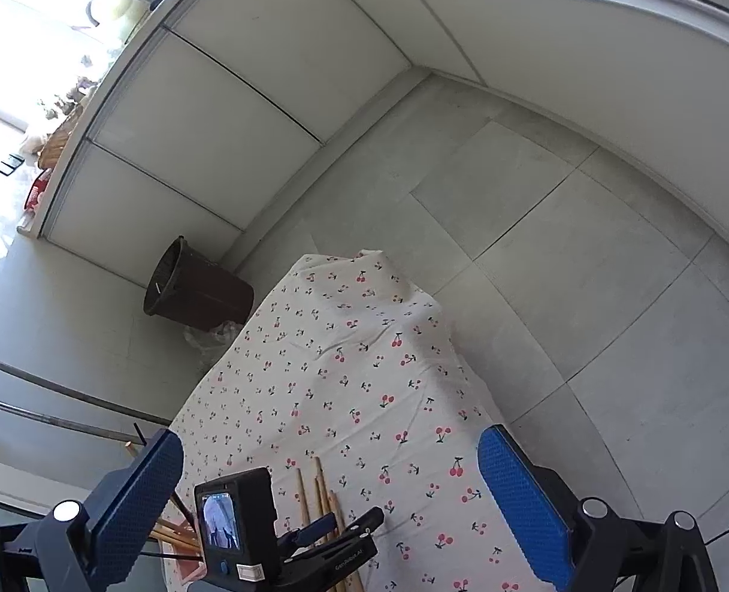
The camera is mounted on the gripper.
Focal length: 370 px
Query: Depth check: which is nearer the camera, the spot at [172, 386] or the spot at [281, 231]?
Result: The spot at [172, 386]
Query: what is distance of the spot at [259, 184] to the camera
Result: 113.4 centimeters
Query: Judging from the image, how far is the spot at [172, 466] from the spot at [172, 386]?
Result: 109.3 centimeters
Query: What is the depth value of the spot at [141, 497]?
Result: 7.1 centimeters
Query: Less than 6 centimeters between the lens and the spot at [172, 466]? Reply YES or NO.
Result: NO
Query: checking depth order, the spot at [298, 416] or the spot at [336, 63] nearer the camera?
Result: The spot at [298, 416]
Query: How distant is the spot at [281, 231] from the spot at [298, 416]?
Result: 91.8 centimeters
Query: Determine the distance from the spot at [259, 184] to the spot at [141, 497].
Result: 117.6 centimeters
